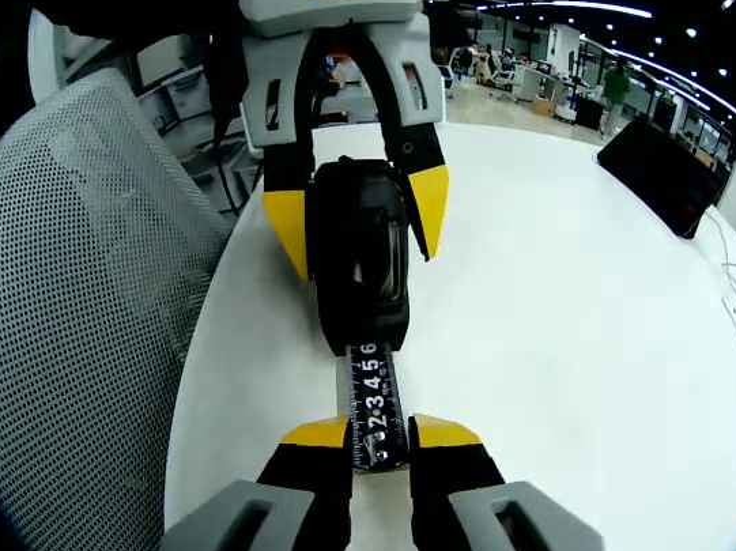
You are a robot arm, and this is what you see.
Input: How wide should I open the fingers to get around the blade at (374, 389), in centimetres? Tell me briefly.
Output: The width of the blade at (374, 389) is 2.2 cm.
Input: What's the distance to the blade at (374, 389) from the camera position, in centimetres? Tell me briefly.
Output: The blade at (374, 389) has a depth from the camera of 12.4 cm.
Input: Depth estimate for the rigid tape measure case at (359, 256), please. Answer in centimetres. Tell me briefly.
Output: From the lens, the rigid tape measure case at (359, 256) is about 12.3 cm away.
